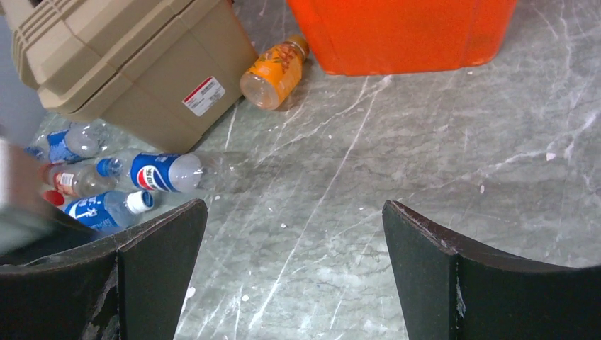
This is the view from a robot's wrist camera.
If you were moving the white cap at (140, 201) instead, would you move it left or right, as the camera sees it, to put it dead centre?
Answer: Right
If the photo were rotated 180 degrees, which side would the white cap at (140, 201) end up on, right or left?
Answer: Right
